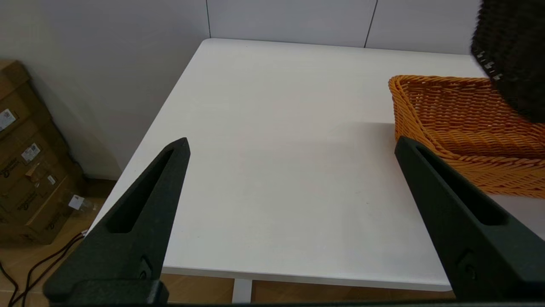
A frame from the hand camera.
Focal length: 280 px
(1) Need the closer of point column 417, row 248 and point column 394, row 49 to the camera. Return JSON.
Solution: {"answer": "point column 417, row 248"}
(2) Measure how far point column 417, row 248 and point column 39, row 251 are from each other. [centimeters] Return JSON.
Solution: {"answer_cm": 121.4}
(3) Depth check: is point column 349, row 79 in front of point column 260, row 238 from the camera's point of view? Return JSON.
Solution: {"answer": false}
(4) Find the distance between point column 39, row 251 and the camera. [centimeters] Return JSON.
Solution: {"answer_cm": 96.2}
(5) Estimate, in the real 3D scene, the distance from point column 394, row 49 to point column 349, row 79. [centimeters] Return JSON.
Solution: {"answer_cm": 24.4}
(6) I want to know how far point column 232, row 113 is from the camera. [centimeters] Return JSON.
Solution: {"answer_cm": 47.5}
